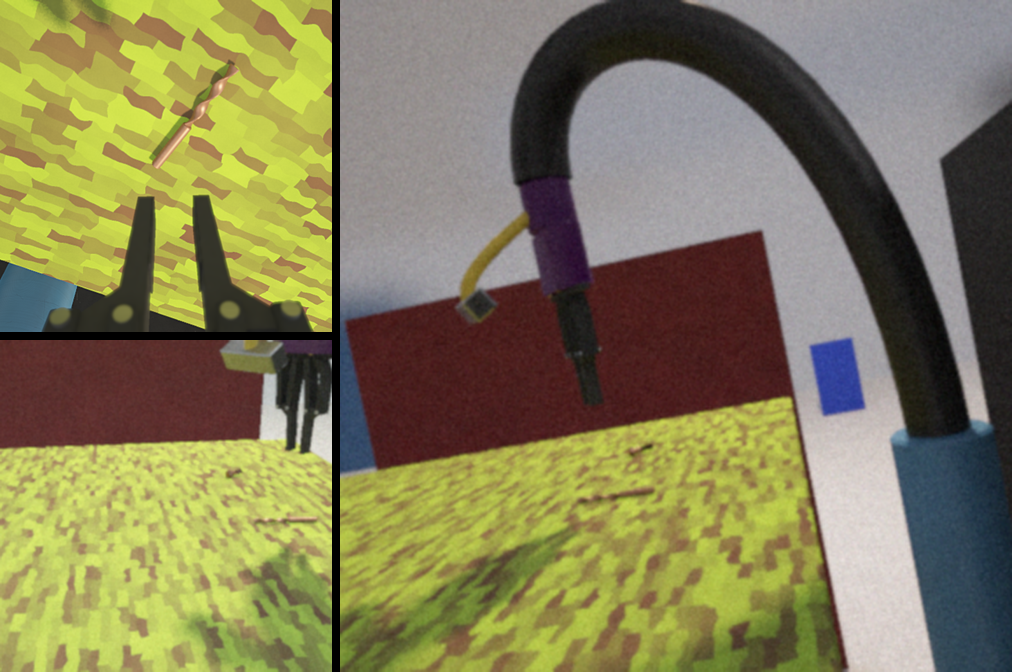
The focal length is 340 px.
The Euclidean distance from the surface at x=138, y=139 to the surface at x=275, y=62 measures 3.9 inches.
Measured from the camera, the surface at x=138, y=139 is 9.0 inches away.
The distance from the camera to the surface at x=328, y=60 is 7.9 inches.
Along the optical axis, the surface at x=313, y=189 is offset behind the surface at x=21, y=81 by 1.6 inches.
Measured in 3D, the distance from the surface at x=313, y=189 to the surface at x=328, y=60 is 3.8 inches.
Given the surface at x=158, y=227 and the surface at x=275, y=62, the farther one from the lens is the surface at x=158, y=227.
